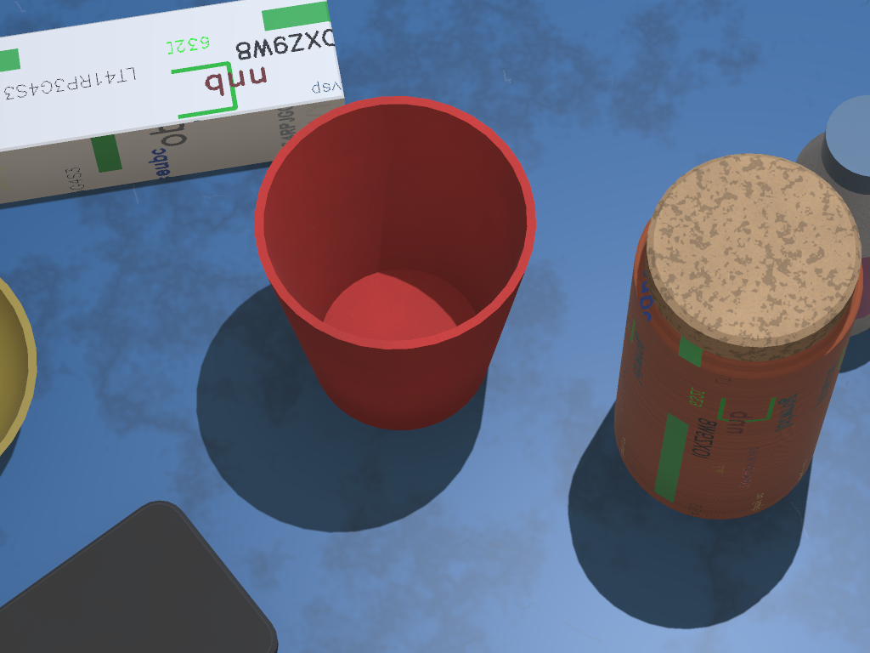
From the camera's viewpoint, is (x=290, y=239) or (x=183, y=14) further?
(x=183, y=14)

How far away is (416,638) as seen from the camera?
0.98 metres

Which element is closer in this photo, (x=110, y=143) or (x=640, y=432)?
(x=640, y=432)

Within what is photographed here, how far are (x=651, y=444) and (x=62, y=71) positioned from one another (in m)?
0.25

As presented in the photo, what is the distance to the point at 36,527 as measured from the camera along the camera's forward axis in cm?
99.4

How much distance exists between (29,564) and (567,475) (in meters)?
0.19

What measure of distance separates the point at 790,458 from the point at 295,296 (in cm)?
17.7

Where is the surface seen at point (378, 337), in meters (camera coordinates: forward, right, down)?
(1.018, -0.020, 0.004)

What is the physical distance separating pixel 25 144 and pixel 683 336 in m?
0.27

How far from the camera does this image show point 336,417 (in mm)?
1010

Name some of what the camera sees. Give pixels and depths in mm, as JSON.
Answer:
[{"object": "jar", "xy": [735, 334], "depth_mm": 857}]

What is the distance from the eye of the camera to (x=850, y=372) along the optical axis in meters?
1.01

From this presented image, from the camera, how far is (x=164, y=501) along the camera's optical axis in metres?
0.99

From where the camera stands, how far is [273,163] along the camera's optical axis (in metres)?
0.94

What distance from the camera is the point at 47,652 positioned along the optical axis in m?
0.97

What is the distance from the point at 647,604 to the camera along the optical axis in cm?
98.1

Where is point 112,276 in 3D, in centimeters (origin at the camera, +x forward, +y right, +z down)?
(103.3, -11.7, -1.8)
